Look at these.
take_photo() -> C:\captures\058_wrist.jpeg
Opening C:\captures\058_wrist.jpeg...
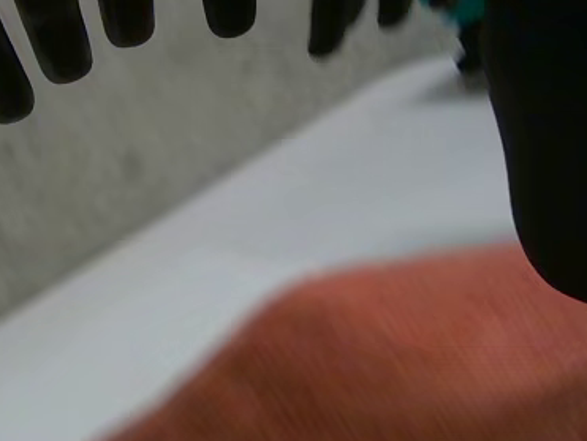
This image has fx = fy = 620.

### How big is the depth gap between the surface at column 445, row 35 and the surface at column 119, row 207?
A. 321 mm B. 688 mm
A

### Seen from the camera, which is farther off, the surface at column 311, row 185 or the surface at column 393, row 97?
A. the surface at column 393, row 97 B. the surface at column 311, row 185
A

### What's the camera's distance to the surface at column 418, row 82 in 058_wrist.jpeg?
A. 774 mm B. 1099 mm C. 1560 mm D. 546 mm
A

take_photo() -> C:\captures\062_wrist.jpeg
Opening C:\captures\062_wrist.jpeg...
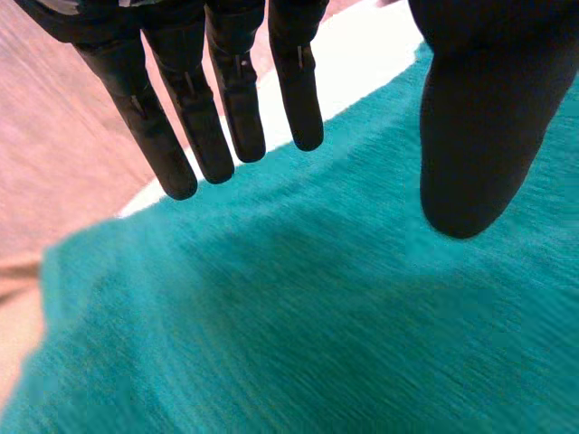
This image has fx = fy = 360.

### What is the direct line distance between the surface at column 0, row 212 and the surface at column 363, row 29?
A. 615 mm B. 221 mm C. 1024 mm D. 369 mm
A

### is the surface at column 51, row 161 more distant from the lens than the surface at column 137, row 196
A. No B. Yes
A

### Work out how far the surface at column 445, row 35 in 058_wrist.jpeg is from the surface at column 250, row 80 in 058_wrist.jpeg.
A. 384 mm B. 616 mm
A

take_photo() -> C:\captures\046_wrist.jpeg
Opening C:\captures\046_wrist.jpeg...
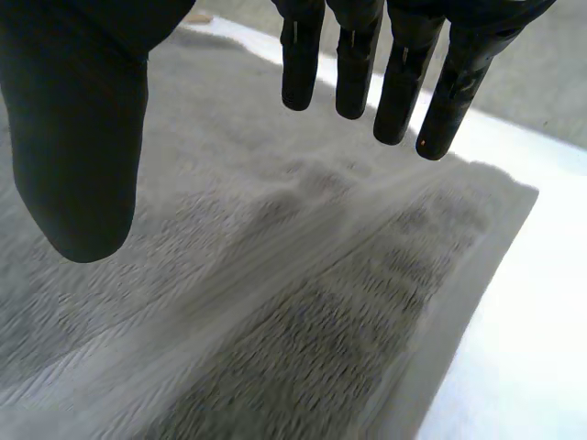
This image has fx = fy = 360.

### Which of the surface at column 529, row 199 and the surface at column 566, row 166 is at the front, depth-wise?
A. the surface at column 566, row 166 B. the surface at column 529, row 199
B

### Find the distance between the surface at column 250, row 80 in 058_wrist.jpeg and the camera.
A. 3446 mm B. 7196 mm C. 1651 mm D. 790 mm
D

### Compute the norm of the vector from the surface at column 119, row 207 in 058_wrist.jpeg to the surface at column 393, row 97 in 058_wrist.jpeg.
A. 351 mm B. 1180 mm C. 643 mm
A

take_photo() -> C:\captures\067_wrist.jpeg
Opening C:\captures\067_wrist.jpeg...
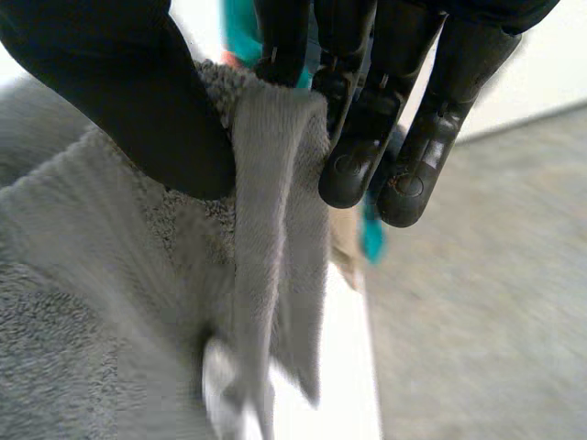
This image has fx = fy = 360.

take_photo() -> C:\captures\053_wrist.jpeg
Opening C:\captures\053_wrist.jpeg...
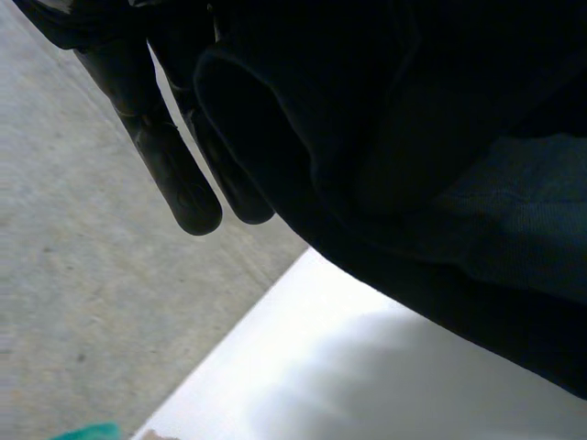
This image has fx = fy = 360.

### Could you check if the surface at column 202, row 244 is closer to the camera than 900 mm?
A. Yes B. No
A

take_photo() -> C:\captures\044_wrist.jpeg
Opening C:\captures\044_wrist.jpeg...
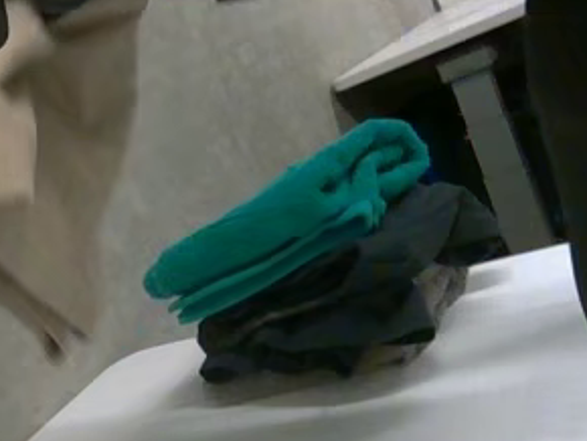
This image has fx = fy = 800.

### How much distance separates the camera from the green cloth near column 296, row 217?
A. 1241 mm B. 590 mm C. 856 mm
B

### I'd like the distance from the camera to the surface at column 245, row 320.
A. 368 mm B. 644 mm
B

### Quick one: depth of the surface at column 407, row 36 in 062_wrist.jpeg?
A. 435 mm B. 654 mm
A

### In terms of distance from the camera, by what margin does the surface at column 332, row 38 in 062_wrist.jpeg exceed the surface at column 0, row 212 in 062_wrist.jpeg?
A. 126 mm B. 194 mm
B

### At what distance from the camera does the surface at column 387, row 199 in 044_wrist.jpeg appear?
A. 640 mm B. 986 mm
A

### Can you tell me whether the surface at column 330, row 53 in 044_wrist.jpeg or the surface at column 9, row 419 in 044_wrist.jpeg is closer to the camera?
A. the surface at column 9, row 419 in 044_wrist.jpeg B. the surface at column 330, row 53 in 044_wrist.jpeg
A

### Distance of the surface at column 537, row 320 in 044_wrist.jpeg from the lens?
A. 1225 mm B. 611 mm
B

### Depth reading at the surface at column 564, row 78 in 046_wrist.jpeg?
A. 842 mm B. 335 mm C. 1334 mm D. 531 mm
D

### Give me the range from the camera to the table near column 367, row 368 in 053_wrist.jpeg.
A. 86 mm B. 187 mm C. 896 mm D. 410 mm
B

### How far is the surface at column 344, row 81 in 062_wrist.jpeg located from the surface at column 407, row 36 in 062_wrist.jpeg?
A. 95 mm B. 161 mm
A

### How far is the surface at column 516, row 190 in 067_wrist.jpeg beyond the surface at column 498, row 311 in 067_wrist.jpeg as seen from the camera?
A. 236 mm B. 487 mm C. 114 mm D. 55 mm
C

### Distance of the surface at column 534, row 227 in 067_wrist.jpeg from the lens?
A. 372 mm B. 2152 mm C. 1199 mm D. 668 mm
D

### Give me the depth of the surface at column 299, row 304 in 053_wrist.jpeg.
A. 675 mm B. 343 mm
B

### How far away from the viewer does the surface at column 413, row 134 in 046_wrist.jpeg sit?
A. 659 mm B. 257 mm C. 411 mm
C

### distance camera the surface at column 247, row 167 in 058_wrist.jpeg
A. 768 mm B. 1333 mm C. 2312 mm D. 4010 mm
A

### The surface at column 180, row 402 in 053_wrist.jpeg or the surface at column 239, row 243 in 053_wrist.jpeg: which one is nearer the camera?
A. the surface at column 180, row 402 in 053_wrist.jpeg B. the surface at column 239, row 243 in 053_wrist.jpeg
A

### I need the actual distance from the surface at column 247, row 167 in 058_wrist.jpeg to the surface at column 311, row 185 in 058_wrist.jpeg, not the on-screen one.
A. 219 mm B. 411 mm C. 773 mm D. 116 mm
A

